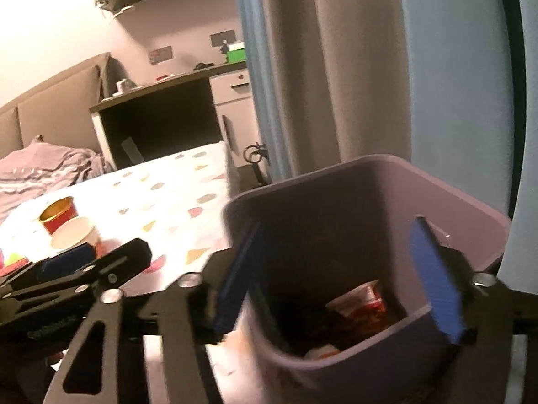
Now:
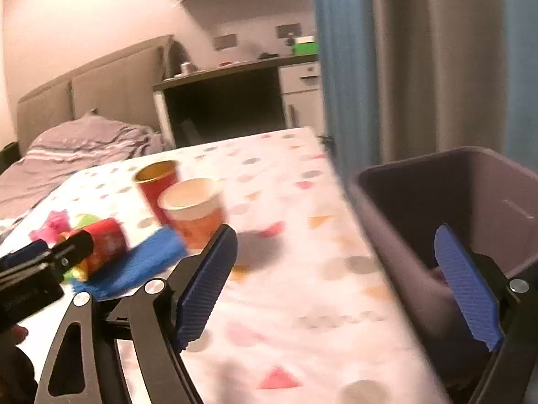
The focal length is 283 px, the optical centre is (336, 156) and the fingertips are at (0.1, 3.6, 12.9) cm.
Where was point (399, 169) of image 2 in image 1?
[294, 186]
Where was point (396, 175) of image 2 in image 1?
[290, 192]
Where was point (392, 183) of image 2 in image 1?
[287, 201]
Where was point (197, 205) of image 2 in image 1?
[69, 249]
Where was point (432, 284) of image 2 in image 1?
[268, 352]
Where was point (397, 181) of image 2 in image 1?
[293, 198]
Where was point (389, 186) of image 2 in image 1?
[282, 206]
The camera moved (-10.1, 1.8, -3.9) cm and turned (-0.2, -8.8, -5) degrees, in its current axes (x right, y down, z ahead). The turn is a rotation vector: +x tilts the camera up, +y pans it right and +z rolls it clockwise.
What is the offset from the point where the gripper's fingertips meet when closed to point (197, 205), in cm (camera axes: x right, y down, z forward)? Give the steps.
Match in image 1: (69, 249)
Lens distortion: too large to triangulate
Depth by eye ≈ 24.7 cm
Right of the camera ≈ -13.4 cm
Down from the camera ≈ 4.8 cm
From the fingertips = (right, down, depth) − fingertips = (-13.4, 4.8, 24.7) − (0.1, 3.6, 12.9) = (-13.5, 1.2, 11.8) cm
Between the fingers? no
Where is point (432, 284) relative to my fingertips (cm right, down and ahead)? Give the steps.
Match in image 1: (268, 352)
Lens distortion: too large to triangulate
Depth by eye ≈ 18.2 cm
Right of the camera ≈ 7.0 cm
Down from the camera ≈ 9.3 cm
From the fingertips = (right, down, depth) − fingertips = (7.0, 9.3, 18.2) − (0.1, 3.6, 12.9) = (6.9, 5.7, 5.3) cm
Between the fingers? no
